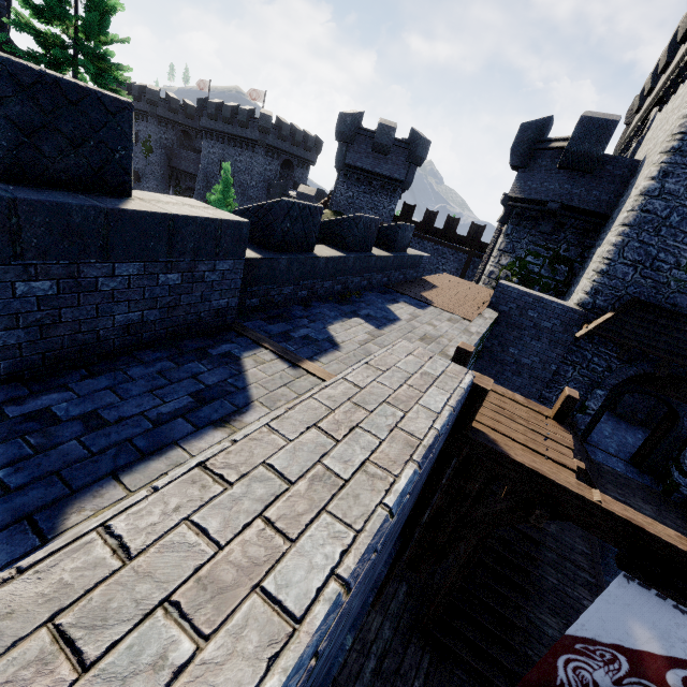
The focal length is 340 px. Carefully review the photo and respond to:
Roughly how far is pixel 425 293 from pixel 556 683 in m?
9.89

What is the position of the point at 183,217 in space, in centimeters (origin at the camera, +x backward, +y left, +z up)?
(-403, 188, 148)

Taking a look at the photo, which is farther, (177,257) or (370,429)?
(177,257)

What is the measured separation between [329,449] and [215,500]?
0.71 meters

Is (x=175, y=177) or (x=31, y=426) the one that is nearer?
(x=31, y=426)

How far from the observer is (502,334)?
12898 millimetres

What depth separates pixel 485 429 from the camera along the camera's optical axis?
4492mm

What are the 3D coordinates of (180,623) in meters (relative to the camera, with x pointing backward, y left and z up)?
(-1.13, 0.53, -0.92)

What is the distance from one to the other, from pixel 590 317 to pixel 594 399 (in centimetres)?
285

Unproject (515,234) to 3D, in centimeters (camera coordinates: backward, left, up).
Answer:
(-1736, -871, 551)

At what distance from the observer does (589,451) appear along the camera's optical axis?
1277cm

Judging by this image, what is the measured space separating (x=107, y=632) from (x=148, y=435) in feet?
7.62

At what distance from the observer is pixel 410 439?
2377 millimetres

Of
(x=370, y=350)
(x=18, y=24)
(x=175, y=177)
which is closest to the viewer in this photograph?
(x=370, y=350)

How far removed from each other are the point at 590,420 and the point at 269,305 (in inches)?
505

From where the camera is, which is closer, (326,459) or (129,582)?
(129,582)

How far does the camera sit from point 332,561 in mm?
1450

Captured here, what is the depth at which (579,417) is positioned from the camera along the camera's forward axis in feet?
39.8

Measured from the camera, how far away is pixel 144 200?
4.18 m

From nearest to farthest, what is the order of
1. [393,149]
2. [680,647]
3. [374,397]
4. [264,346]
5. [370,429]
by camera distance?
[370,429], [374,397], [680,647], [264,346], [393,149]

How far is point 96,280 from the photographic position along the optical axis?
3525 mm

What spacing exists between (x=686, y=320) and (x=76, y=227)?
14.6 meters

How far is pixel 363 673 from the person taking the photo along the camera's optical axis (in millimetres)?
6875
